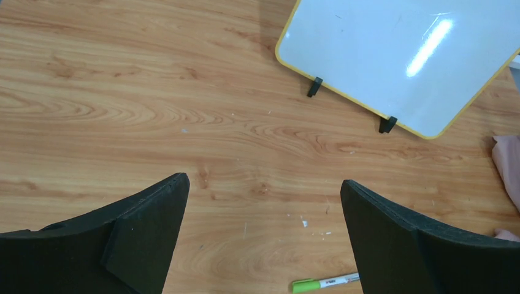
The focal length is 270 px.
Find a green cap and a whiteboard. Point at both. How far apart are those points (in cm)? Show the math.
Green cap: at (304, 283), depth ≈ 36.7 cm
Whiteboard: at (392, 51), depth ≈ 43.4 cm
Difference across the image ≈ 38.2 cm
Depth difference = 43.4 - 36.7 = 6.7 cm
Distance = √(difference across the image² + depth difference²) = √(38.2² + 6.7²) = 38.8 cm
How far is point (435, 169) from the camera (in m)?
0.514
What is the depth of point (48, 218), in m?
0.320
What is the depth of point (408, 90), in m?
0.459
